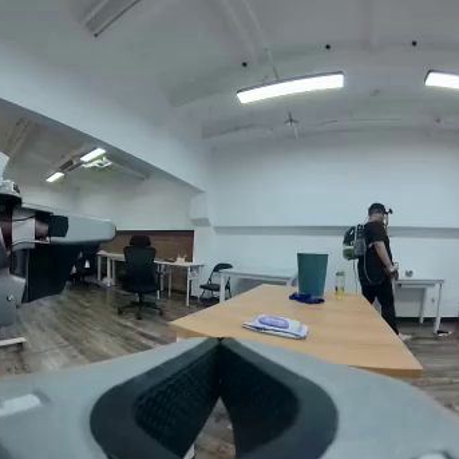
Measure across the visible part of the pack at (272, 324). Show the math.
Real size ≈ 20.1 cm
Edges: (250, 321), (307, 331)
Size in pixels = sqrt((307 - 250)^2 + (331 - 321)^2) = 58 px
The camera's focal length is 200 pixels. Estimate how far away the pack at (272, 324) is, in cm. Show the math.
Distance from the camera = focal length * real size / size in pixels = 200 * 20.1 / 58 = 69.3 cm
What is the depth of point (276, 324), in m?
0.655
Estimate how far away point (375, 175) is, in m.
2.653
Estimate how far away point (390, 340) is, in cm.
51.2
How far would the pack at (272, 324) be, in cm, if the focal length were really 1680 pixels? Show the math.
Distance from the camera = focal length * real size / size in pixels = 1680 * 20.1 / 58 = 582.2 cm
